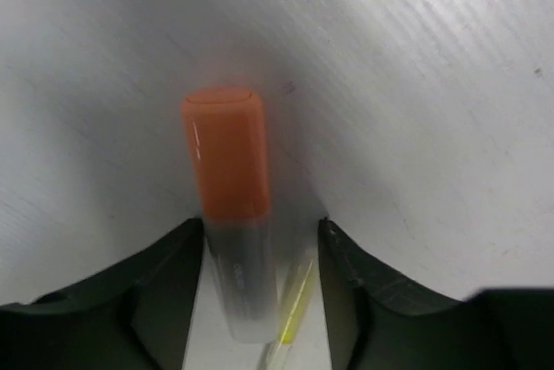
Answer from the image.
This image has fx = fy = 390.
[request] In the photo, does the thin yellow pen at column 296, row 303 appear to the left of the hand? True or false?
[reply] False.
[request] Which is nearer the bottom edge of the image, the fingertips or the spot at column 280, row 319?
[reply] The spot at column 280, row 319.
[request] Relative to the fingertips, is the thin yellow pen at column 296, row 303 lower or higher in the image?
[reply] Lower.
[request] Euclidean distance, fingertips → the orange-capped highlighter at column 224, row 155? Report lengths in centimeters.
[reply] 4.1
